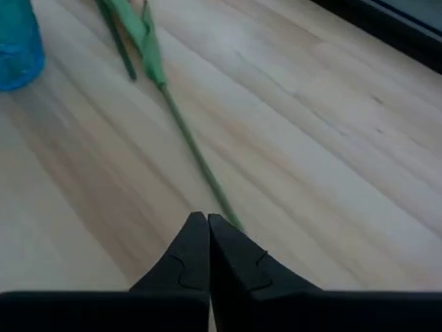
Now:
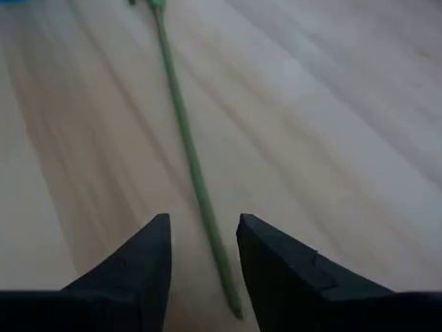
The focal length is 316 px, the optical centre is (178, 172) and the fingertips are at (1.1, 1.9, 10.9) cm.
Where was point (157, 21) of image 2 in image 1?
[166, 98]
